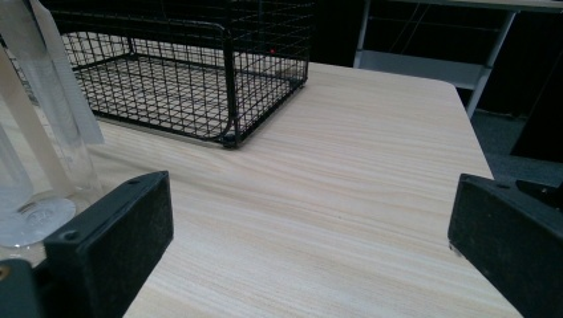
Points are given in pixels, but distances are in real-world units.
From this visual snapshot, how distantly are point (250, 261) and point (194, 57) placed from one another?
1.472 feet

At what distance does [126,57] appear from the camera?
1.604 ft

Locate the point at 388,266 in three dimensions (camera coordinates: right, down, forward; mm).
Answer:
(61, 62, 165)

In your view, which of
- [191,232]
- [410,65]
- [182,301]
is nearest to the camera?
[182,301]

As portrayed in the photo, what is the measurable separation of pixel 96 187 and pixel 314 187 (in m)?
0.150

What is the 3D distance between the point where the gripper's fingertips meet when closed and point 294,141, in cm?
17.0

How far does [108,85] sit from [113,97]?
0.171 ft

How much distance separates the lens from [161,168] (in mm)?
235

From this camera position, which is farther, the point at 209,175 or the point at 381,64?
the point at 381,64

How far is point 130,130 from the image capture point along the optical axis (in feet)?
0.941

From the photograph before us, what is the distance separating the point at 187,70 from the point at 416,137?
348 mm

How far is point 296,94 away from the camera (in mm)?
383

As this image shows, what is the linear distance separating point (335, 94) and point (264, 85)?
0.098 meters

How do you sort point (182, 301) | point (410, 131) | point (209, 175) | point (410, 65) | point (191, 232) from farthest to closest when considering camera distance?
point (410, 65)
point (410, 131)
point (209, 175)
point (191, 232)
point (182, 301)

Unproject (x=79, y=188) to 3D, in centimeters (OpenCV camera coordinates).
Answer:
(-12.5, 1.9, 17.8)

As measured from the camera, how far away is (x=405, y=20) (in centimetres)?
173.8

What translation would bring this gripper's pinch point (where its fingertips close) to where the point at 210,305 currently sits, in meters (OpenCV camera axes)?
(-0.044, 0.066, 0.030)

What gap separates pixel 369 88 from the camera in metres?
0.416

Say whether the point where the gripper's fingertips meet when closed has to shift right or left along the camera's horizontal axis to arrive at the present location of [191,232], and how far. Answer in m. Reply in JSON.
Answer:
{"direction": "left", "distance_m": 0.065}

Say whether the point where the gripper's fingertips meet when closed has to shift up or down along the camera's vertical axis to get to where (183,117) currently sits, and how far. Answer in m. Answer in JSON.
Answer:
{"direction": "up", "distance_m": 0.052}

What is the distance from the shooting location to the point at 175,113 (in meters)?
0.322

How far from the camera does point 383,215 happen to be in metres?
0.199

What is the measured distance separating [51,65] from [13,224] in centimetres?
8.9

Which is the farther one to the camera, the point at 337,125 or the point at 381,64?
the point at 381,64

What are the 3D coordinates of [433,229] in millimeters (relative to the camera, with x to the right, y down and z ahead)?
(101, 47, 190)

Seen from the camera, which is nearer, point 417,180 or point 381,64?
point 417,180

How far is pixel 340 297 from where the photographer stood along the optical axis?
5.83 inches
